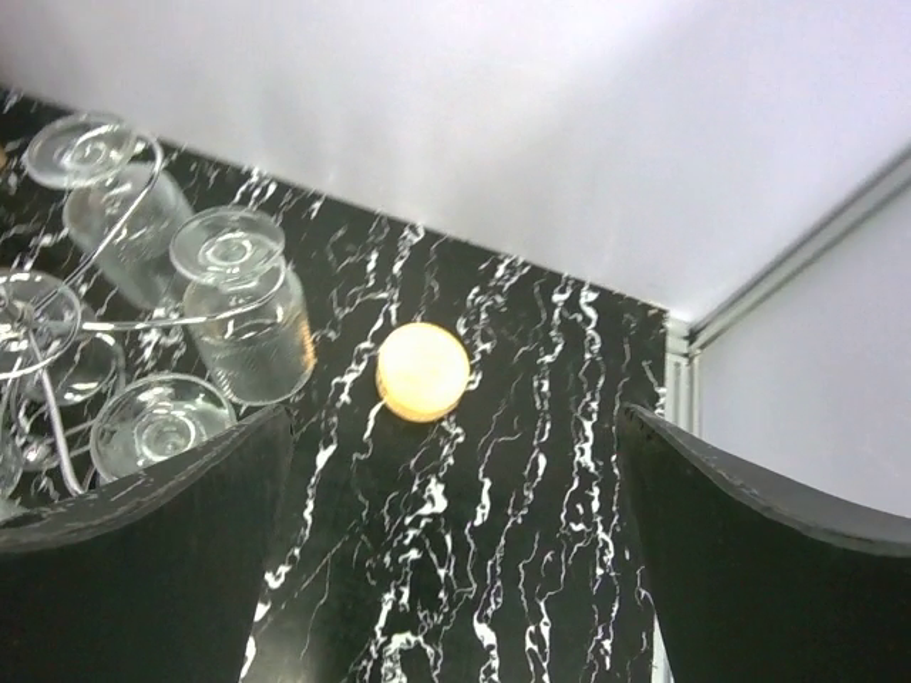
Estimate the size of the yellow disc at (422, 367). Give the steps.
Actual size ~ 11.3 cm
Opposite edges: (422, 323), (422, 421)
Size in the image = 421 - 323 = 98 px
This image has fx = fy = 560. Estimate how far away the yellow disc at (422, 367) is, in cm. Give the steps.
Depth = focal length * actual size / size in the image = 560 * 11.3 / 98 = 64.6 cm
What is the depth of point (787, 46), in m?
0.474
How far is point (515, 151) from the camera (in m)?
0.630
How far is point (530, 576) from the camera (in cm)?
57.9
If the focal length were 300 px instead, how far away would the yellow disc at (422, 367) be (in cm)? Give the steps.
Depth = focal length * actual size / size in the image = 300 * 11.3 / 98 = 34.6 cm
